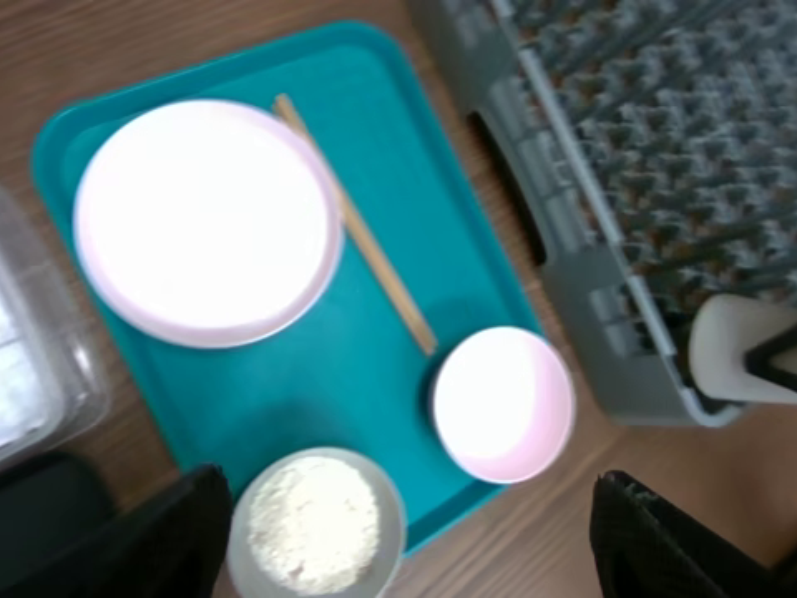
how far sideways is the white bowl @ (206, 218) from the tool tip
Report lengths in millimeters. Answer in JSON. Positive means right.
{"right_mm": -160}
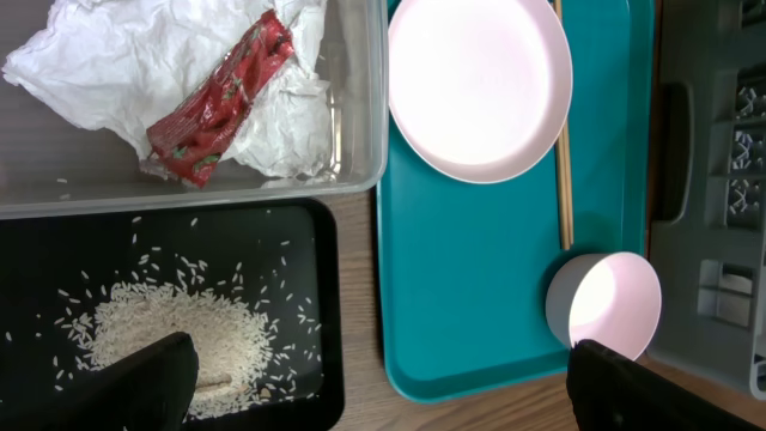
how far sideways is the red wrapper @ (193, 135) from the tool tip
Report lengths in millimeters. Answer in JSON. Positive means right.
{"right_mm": -120}
